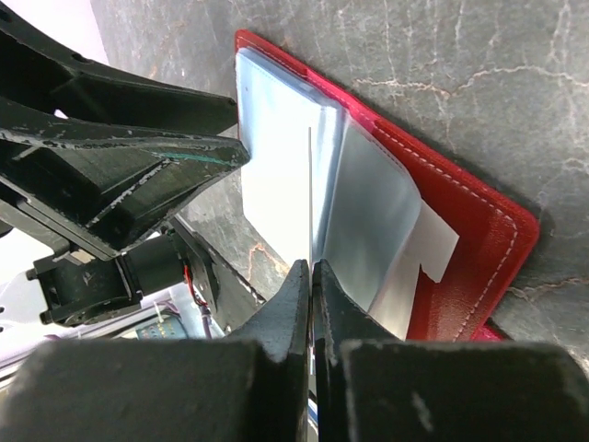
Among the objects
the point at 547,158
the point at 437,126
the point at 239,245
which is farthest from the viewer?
the point at 239,245

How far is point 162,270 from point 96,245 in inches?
10.97

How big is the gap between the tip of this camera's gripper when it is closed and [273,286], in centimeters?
13.1

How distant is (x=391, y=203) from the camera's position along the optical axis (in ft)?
0.420

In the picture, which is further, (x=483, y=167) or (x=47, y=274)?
(x=47, y=274)

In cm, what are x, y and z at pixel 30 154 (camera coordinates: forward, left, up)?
(16.7, 10.7, 2.7)

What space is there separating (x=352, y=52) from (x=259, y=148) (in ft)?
0.234

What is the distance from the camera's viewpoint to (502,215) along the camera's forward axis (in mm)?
98

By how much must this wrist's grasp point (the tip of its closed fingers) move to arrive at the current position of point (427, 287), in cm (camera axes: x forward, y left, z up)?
(-2.1, -3.7, -0.5)

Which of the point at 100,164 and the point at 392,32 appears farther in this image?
the point at 100,164

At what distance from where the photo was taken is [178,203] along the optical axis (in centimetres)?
20.1

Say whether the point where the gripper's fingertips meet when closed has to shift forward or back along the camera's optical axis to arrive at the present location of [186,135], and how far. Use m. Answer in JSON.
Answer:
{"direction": "forward", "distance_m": 0.035}

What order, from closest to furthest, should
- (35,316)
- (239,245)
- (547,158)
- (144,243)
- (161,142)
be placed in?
(547,158) → (161,142) → (239,245) → (35,316) → (144,243)

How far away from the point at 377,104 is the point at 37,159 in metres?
0.140

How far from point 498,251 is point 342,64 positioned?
0.080 metres

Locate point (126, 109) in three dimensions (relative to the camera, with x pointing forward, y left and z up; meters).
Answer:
(0.209, 0.086, 0.058)

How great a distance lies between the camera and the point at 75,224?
17.9cm

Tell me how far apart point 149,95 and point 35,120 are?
6.0 cm

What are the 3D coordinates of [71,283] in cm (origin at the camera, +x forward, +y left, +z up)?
(40.5, 22.0, -6.2)

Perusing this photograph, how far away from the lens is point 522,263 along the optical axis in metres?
0.098

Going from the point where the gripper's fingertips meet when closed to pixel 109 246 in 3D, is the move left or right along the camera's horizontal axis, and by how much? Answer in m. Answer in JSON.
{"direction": "left", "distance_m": 0.093}

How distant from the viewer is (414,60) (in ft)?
0.359

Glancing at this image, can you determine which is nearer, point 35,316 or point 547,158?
point 547,158

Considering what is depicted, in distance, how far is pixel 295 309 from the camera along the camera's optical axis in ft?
0.314

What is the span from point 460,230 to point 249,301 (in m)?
0.252

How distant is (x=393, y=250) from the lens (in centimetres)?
13.2

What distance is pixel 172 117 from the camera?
0.216 metres
